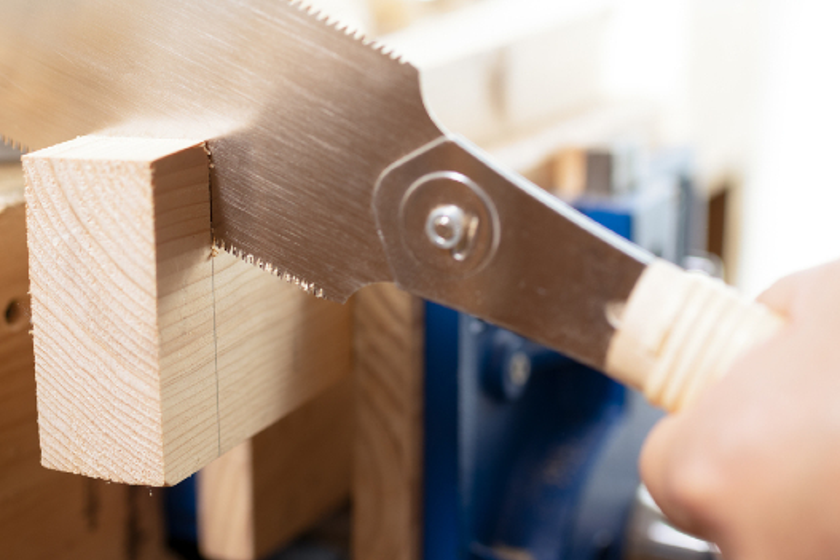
I need the width of the saw handle at x=682, y=334. Roughly is fine. -> 28 millimeters
